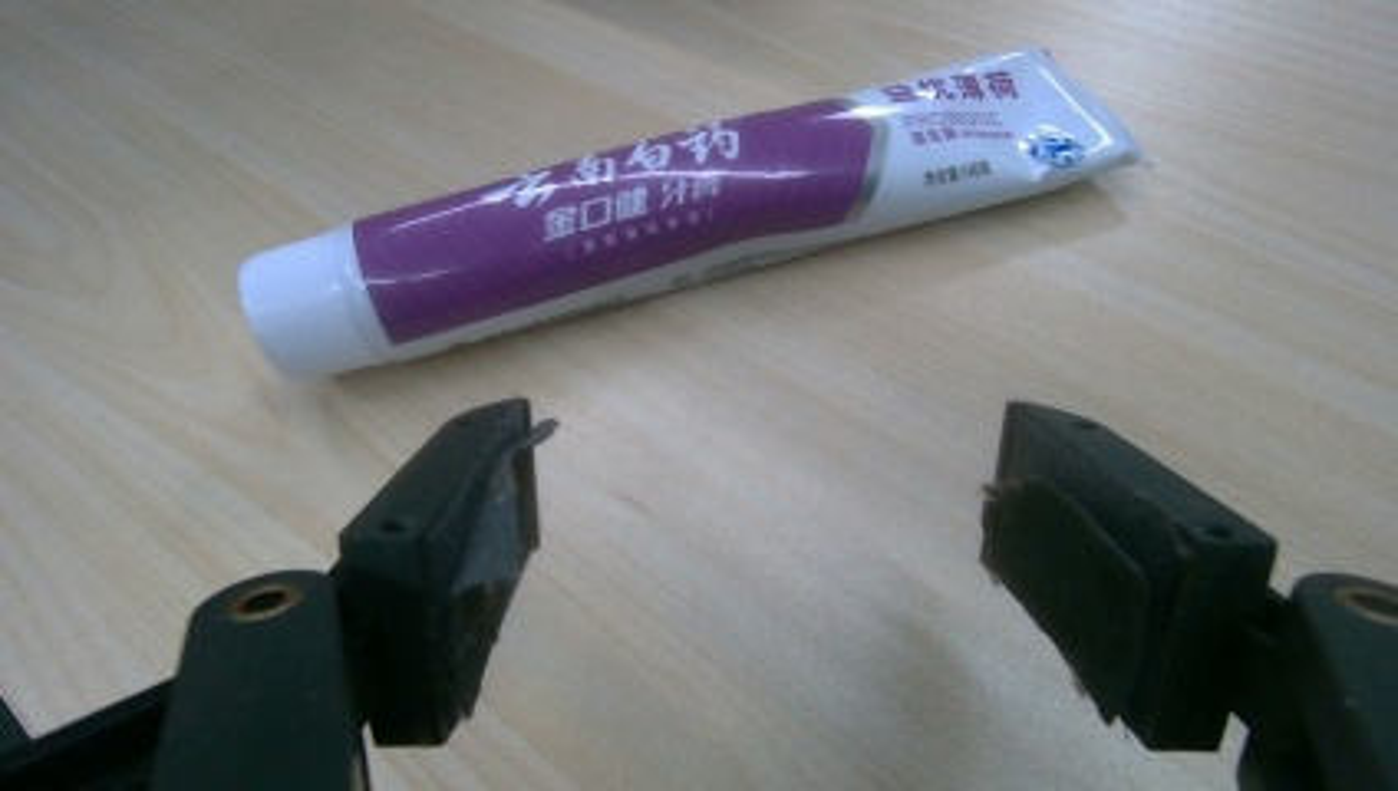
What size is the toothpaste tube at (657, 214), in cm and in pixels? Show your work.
Actual size ≈ 19.0 cm
Endpoints: (251, 322), (1096, 99)
Size in the image = √((1096 - 251)² + (322 - 99)²) = 874 px
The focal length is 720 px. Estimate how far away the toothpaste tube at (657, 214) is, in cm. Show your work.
Distance = focal length · actual size / size in the image = 720 · 19.0 / 874 = 15.7 cm
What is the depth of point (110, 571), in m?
0.14
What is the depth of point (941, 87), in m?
0.16
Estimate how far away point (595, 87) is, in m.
0.21
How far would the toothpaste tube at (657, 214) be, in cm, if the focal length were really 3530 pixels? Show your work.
Distance = focal length · actual size / size in the image = 3530 · 19.0 / 874 = 76.7 cm
